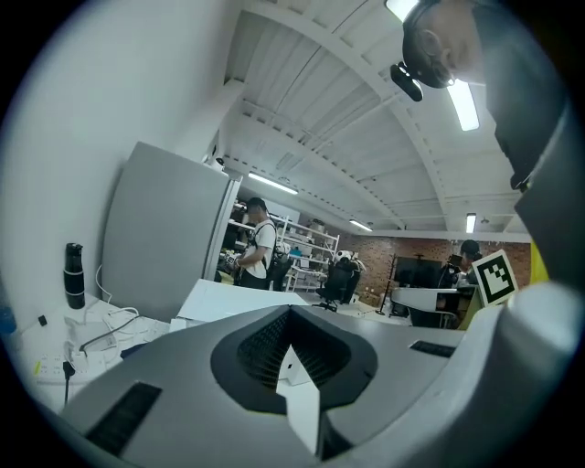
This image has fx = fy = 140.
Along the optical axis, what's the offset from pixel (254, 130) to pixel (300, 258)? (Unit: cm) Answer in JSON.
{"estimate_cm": 180}
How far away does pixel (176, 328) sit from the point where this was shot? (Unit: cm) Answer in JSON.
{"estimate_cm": 20}
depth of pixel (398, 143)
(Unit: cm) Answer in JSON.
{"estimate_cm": 139}
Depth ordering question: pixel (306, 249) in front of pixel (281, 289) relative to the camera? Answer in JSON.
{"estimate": false}
